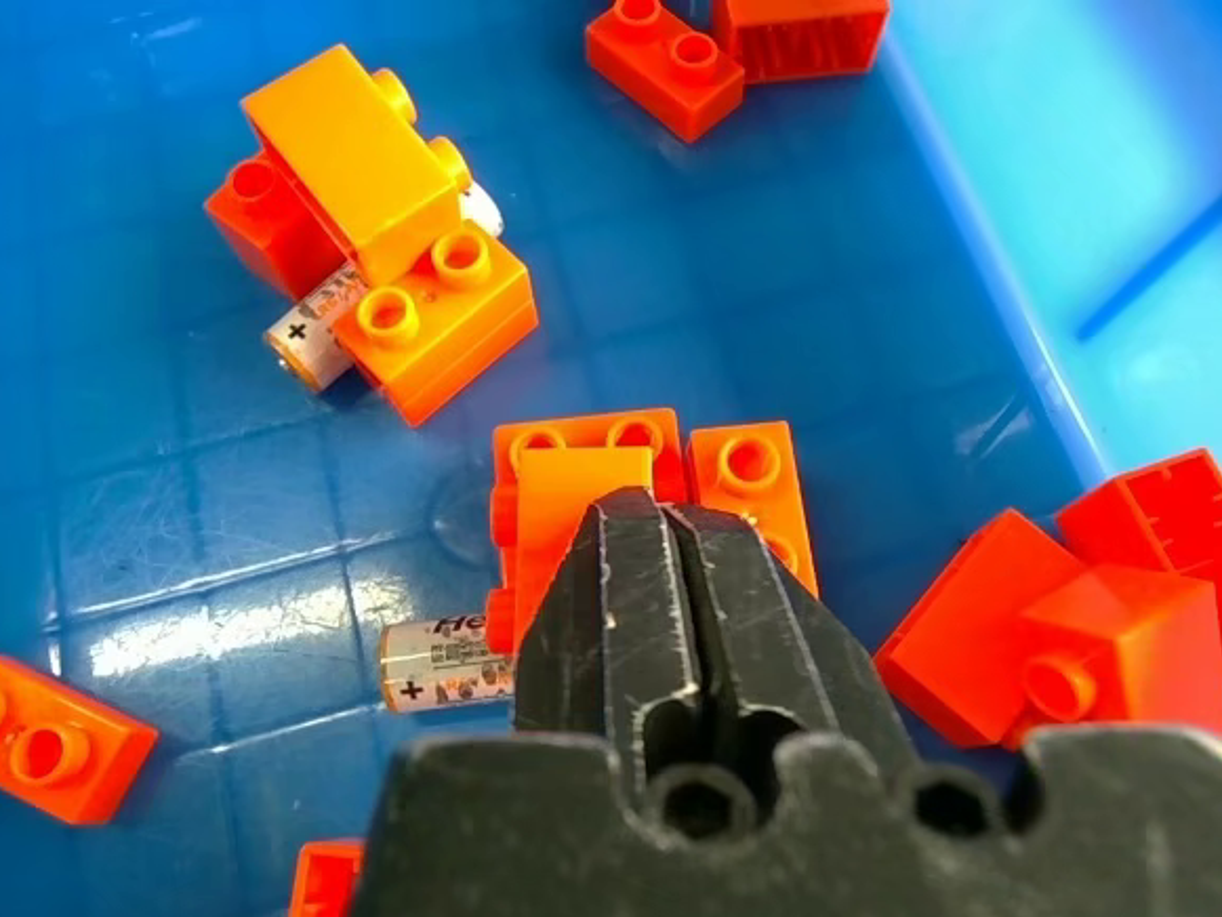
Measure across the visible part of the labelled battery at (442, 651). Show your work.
Physical size: about 1.3 cm
Edge pixels: (439, 620), (449, 705)
Size in pixels = sqrt((449 - 439)^2 + (705 - 620)^2) = 86 px
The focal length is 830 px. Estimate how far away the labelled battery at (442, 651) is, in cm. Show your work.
Distance from the camera = focal length * physical size / size in pixels = 830 * 1.3 / 86 = 12.5 cm
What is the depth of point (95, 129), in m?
0.173
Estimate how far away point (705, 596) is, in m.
0.078
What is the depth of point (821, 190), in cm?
16.2
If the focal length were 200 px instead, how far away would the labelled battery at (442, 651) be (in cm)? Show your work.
Distance from the camera = focal length * physical size / size in pixels = 200 * 1.3 / 86 = 3.0 cm
